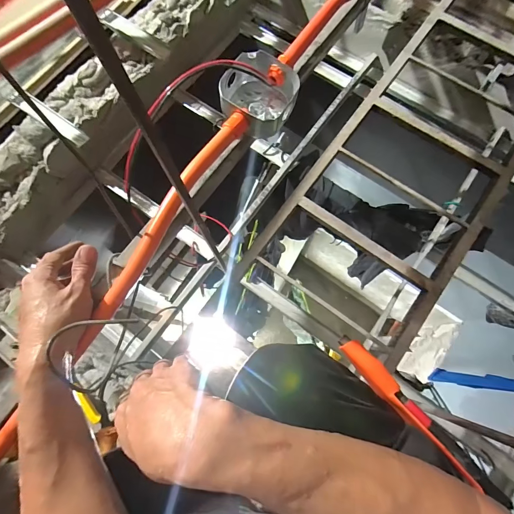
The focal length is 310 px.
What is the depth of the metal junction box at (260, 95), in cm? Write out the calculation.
Endpoints: (295, 71), (246, 133)
True size ≈ 10.5 cm
Apparent size = √((295 − 246)² + (133 − 71)²) = 79 px
Distance = focal length × true size ÷ apparent size = 310 × 10.5 ÷ 79 = 41.2 cm
